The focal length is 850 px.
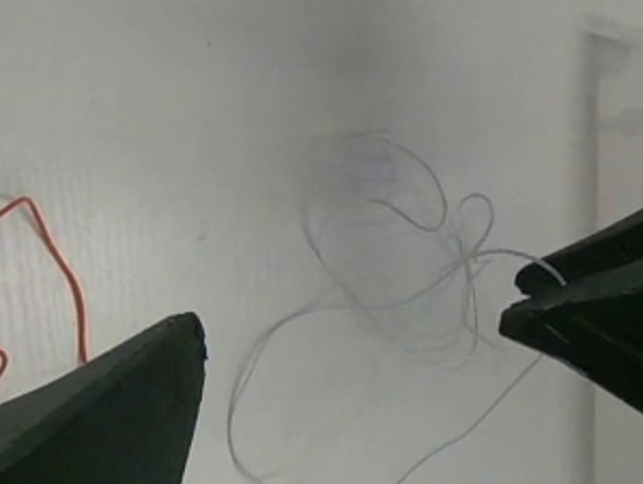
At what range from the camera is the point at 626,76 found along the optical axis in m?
0.517

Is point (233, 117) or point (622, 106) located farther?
point (622, 106)

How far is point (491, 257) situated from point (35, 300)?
0.253 m

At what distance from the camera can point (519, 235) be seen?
49.6cm

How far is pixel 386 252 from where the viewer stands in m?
0.433

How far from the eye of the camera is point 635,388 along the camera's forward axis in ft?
1.029

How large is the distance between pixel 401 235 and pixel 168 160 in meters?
0.134

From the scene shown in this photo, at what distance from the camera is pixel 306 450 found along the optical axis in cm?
40.7

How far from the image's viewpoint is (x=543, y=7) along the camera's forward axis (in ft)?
1.646

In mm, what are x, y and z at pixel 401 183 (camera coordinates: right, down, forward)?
(42, -30, 438)

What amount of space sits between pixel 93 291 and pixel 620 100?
1.143 feet

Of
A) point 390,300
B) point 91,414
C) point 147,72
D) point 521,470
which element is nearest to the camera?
point 91,414

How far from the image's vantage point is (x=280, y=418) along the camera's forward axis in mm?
397

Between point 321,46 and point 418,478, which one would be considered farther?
point 418,478

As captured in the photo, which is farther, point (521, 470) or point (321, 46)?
point (521, 470)

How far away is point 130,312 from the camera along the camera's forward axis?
0.352 meters

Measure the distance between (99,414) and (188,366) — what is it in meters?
0.036

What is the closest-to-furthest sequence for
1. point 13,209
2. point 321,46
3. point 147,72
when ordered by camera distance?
point 13,209 < point 147,72 < point 321,46

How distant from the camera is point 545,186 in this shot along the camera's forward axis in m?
0.509

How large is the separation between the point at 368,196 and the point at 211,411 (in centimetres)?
12.9

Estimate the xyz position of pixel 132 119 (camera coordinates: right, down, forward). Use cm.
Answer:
(-7.5, -4.9, 35.0)

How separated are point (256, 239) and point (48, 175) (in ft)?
0.311

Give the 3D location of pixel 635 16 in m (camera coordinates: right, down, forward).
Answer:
(0.218, -0.157, 0.562)
